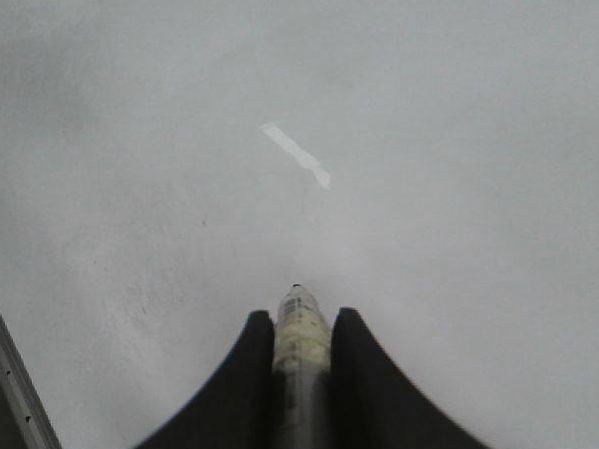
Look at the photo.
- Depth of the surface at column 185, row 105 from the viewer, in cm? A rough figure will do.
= 25
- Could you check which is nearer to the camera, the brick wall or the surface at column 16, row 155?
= not found
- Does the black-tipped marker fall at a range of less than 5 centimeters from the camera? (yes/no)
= no
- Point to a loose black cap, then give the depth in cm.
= no loose black cap in this image
